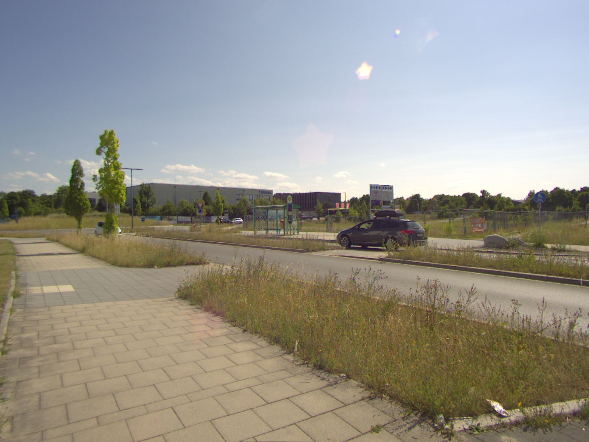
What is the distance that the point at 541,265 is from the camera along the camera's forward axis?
9579 millimetres

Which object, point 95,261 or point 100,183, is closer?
point 95,261

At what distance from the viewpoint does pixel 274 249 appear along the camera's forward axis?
16.5m

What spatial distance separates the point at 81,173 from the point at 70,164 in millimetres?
964

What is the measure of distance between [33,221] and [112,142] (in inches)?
1490

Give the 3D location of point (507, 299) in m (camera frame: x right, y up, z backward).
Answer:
(3.90, -1.39, -6.86)

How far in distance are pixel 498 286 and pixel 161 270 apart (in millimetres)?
8898

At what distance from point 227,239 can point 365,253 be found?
1053 centimetres

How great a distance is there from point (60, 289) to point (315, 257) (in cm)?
832

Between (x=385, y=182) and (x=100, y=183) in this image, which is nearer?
(x=100, y=183)

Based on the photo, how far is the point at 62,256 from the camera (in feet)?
46.3

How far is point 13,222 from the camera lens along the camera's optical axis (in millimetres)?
46499

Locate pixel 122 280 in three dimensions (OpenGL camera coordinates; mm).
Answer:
(-4289, -1429, -8797)

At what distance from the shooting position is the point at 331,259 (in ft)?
41.5

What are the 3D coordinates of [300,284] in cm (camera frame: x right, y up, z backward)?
(12, -128, -765)

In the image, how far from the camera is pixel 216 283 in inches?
290

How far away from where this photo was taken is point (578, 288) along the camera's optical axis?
7771 millimetres

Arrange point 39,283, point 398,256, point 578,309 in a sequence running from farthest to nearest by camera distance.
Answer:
point 398,256, point 39,283, point 578,309

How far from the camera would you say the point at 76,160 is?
89.0ft

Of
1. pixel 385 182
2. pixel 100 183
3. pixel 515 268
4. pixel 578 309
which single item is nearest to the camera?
pixel 578 309

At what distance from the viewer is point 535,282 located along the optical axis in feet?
27.0

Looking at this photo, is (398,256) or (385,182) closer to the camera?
(398,256)

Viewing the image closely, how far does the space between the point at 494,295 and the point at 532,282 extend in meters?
1.64
